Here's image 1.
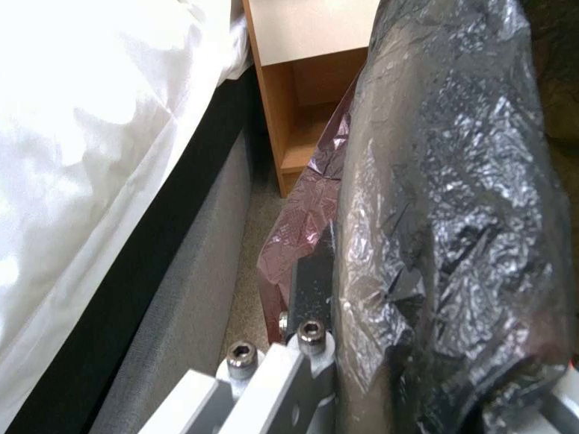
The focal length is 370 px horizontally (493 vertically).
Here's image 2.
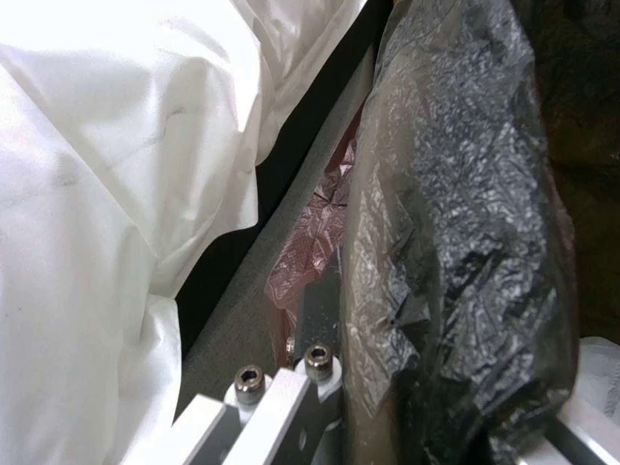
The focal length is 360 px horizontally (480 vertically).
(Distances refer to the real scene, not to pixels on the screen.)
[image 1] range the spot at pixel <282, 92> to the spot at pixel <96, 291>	646 mm.
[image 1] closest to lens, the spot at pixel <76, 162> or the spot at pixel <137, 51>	The spot at pixel <76, 162>.
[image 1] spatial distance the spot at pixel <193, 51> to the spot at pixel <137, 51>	82 mm.
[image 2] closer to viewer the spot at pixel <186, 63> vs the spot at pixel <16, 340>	The spot at pixel <16, 340>.
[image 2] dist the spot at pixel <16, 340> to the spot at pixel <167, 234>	124 mm.
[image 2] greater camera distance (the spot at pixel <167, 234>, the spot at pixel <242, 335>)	The spot at pixel <242, 335>.
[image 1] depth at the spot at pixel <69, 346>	378 mm.
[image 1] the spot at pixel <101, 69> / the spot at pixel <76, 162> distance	81 mm.
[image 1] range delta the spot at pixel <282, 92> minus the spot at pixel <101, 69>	566 mm.
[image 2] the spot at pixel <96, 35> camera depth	269 mm.
